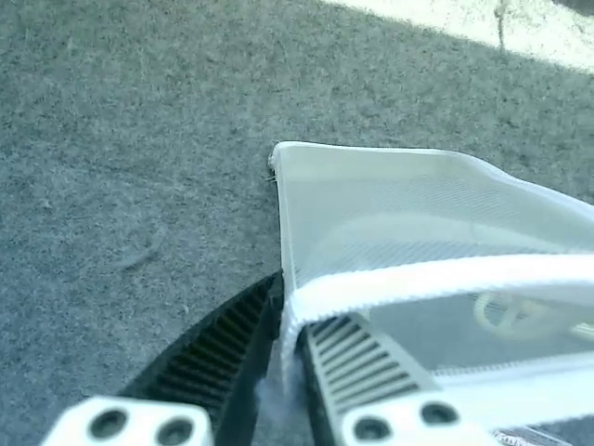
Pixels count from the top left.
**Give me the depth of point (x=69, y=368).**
about 29.0 cm

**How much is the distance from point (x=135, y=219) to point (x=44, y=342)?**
about 10.5 cm

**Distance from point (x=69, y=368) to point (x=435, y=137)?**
about 30.2 cm

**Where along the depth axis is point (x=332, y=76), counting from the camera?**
about 29.8 cm

